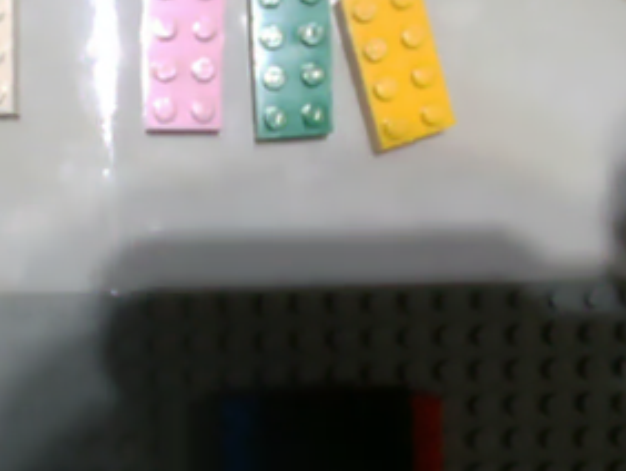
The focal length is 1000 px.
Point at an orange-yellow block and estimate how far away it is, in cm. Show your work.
Location: (380, 12)
Edge pixels: (356, 73), (435, 52)
Apparent span = √((435 - 356)² + (73 - 52)²) = 82 px
True span ≈ 1.7 cm
Distance from the camera = focal length × true span / apparent span = 1000 × 1.7 / 82 = 20.7 cm
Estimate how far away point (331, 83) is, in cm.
21.7
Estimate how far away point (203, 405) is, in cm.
22.7
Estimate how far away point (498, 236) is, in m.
0.222
